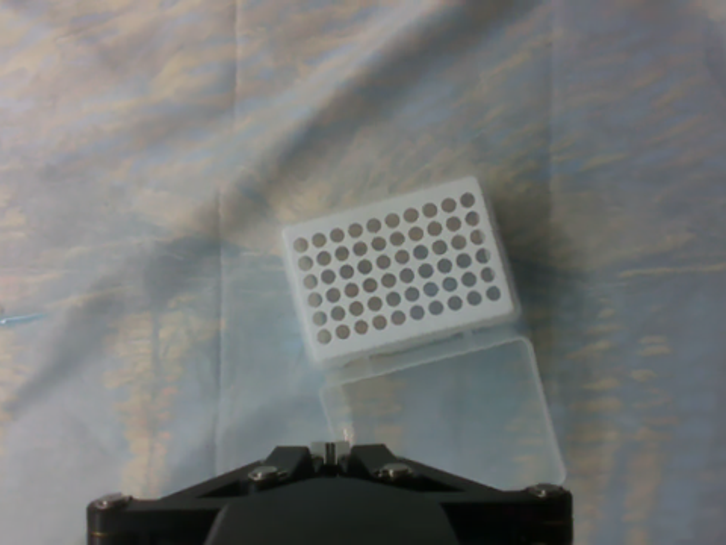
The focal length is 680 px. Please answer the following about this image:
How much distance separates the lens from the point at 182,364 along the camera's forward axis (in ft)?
1.430

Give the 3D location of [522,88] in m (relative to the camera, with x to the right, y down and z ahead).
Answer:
(0.098, -0.113, 0.425)

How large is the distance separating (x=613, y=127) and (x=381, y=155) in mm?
141

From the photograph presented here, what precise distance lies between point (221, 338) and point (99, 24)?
0.221 metres

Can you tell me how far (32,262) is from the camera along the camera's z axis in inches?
17.52

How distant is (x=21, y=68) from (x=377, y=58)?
23.6 cm

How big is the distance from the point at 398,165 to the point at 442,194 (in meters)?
0.065

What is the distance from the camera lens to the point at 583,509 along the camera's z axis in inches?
16.36

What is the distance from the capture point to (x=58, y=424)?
1.448 feet

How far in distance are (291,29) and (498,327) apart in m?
0.228

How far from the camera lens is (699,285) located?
1.357 feet

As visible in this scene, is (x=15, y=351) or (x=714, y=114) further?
(x=15, y=351)

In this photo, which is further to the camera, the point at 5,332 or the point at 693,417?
the point at 5,332

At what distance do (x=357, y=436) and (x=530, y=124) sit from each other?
0.220 meters

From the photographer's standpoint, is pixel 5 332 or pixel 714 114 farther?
pixel 5 332

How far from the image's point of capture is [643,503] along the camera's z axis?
1.355 ft

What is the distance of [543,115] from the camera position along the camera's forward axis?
423 millimetres

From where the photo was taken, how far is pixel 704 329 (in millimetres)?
413

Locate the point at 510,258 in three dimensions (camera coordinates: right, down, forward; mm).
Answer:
(90, -9, 422)

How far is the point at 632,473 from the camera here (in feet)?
1.358

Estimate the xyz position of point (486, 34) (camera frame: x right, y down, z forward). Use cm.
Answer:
(7.6, -14.8, 42.7)
